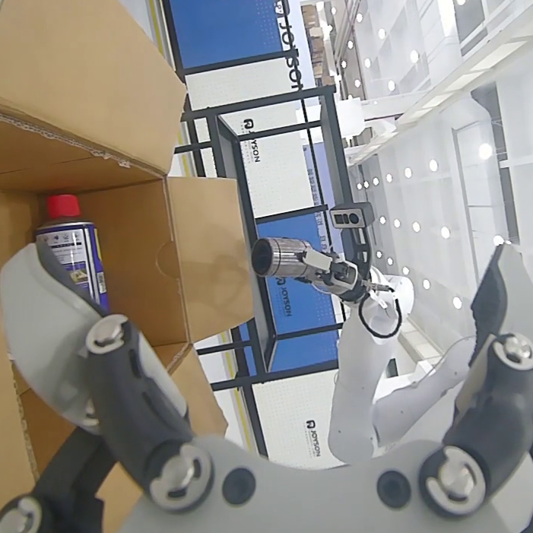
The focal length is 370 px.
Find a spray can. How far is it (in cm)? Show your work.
Position in the image: (73, 239)
Opposite edges: (46, 201), (107, 299)
Span in the image = √((107 − 46)² + (299 − 201)²) = 115 px
True span ≈ 13.9 cm
Depth = focal length × true span / span in the image = 370 × 13.9 / 115 = 44.7 cm
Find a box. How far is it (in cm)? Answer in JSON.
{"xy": [76, 106], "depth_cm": 26.7}
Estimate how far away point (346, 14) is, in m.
6.094
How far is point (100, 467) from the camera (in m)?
0.081
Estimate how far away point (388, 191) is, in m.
7.159
